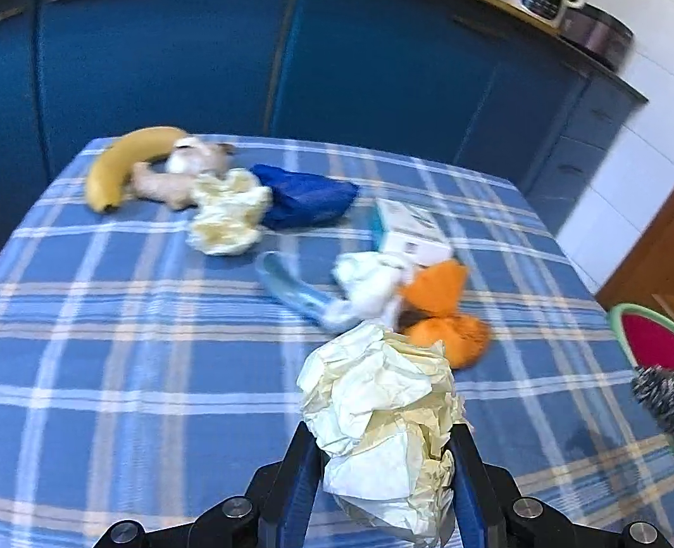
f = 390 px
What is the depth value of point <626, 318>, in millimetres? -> 393 mm.
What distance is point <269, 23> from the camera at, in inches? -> 20 in.
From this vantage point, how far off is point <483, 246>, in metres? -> 0.35 m.
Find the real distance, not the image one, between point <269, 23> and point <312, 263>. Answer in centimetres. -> 45 cm.
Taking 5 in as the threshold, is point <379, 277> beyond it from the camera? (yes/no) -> Yes.
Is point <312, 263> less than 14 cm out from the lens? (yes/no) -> No.
